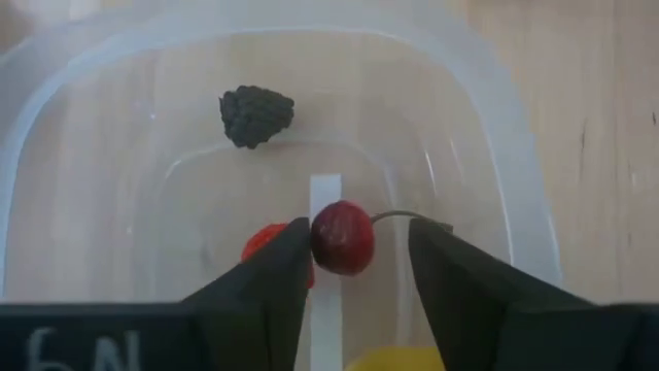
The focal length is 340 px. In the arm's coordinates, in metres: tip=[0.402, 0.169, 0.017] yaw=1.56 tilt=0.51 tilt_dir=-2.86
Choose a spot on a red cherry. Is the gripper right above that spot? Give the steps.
Red cherry: pixel (343, 239)
Going straight down, the gripper lands at: (361, 242)
Gap right in the picture ≈ -0.005 m
Gap up in the picture ≈ 0.001 m
Picture right, in the arm's axes = (cos(yaw), sin(yaw)) = (cos(1.56), sin(1.56)) = (0.011, 1.000)
Picture up, in the arm's axes = (-sin(yaw), cos(yaw)) = (-1.000, 0.011)
Move = gap right · picture right + gap up · picture up = -0.005 · (0.011, 1.000) + 0.001 · (-1.000, 0.011) = (-0.001, -0.005) m
Goal = tip + move = (0.402, 0.169) + (-0.001, -0.005) = (0.401, 0.164) m
Distance to move = √((-0.001)² + (-0.005)²) = 0.005 m
Lined up (within 0.02 m)? 0.005 < 0.02, so yes
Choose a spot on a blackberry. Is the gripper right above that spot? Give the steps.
Blackberry: pixel (257, 113)
Going straight down, the gripper lands at: (361, 242)
Gap right in the picture ≈ -0.037 m
Gap up in the picture ≈ 0.046 m
Picture right, in the arm's axes = (cos(yaw), sin(yaw)) = (cos(1.56), sin(1.56)) = (0.011, 1.000)
Picture up, in the arm's axes = (-sin(yaw), cos(yaw)) = (-1.000, 0.011)
Move = gap right · picture right + gap up · picture up = -0.037 · (0.011, 1.000) + 0.046 · (-1.000, 0.011) = (-0.046, -0.036) m
Goal = tip + move = (0.402, 0.169) + (-0.046, -0.036) = (0.356, 0.133) m
Distance to move = √((-0.046)² + (-0.036)²) = 0.058 m
Lined up (within 0.02 m)? 0.058 ≥ 0.02, so no
